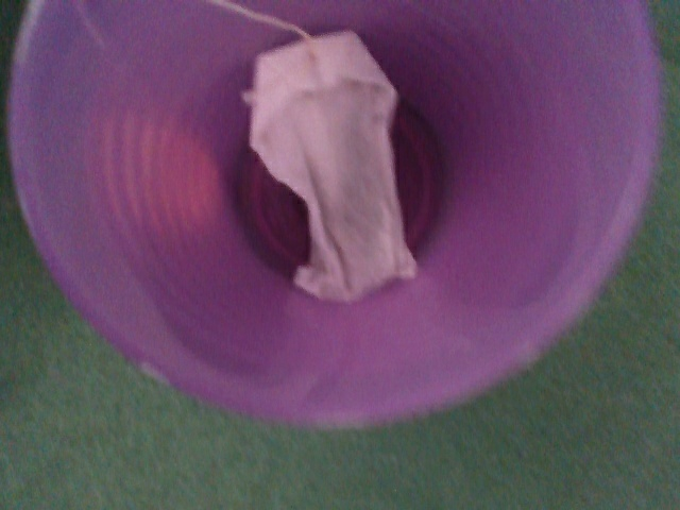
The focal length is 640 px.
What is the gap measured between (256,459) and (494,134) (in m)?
0.098

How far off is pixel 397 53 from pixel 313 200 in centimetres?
3.7

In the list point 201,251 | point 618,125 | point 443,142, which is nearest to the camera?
point 618,125

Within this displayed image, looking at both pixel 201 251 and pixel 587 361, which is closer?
pixel 201 251

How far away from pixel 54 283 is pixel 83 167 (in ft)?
0.265

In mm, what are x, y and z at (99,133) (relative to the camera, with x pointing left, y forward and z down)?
(37, 98, -19)

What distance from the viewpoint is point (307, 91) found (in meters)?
0.135

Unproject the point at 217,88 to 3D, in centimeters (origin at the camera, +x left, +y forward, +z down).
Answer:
(2.5, 13.2, -3.4)

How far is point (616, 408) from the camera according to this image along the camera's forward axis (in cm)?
16.0

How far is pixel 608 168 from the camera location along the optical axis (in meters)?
0.086

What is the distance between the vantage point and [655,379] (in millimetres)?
160

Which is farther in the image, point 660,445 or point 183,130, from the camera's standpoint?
point 660,445

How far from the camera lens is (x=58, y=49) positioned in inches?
3.38

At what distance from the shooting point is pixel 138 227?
105 millimetres

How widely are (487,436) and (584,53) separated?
0.329ft

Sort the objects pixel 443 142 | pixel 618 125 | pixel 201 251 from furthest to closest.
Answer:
pixel 443 142 > pixel 201 251 > pixel 618 125

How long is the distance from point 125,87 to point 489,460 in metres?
0.119

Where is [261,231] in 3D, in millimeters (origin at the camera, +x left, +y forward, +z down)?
(20, 160, -6)

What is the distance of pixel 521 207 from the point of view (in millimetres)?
108

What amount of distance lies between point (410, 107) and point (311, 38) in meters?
0.033

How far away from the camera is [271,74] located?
13.7 centimetres

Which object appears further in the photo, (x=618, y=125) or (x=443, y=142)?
(x=443, y=142)

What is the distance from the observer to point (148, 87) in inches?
4.35
